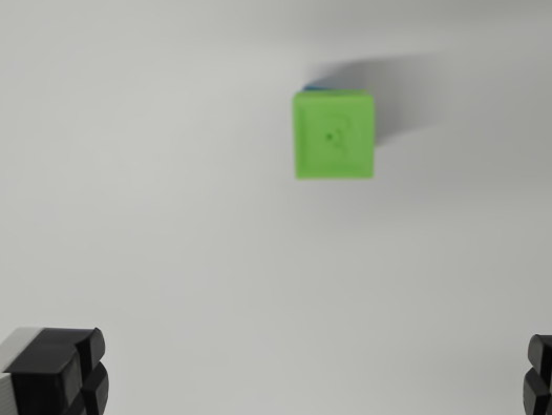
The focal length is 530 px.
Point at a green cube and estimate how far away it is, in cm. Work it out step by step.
Position in the image: (334, 120)
Opposite edges: (295, 134), (374, 134)
Span in the image = 374 - 295 = 79 px
Physical span ≈ 5.3 cm
Depth = focal length × physical span / span in the image = 530 × 5.3 / 79 = 35.6 cm
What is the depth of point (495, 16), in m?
0.430
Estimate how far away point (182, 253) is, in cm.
49.5
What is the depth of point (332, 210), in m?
0.479
